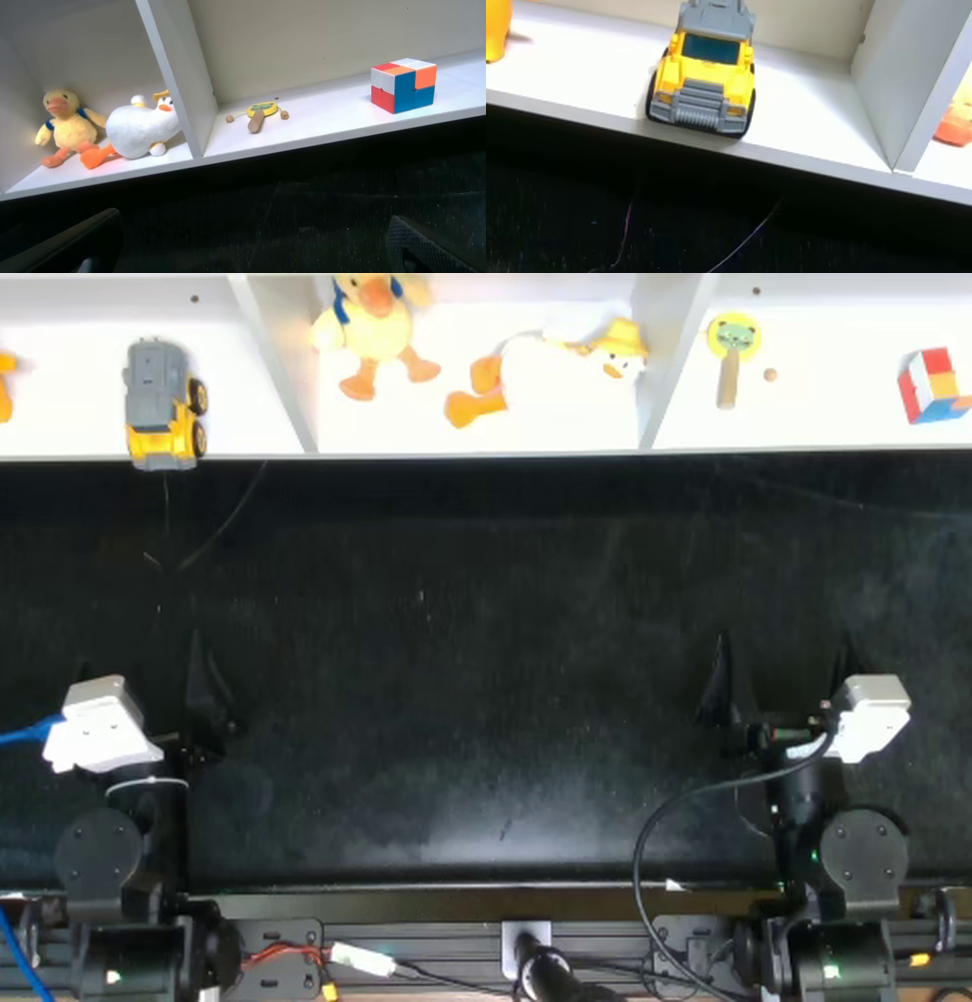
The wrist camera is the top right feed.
Can you tell if the yellow toy truck seen at x=708, y=65 is more than 70 cm away from the camera?
no
Distance from camera: which is greater, pixel x=796, y=264 or pixel x=639, y=174?
pixel x=639, y=174
Which is at a greater distance from the camera, pixel x=648, y=114 or pixel x=773, y=68?
pixel x=773, y=68
For this photo, is pixel x=874, y=145 or pixel x=844, y=204 closer to the camera?
pixel x=874, y=145
What is the depth value of pixel x=531, y=200?
34.5 cm
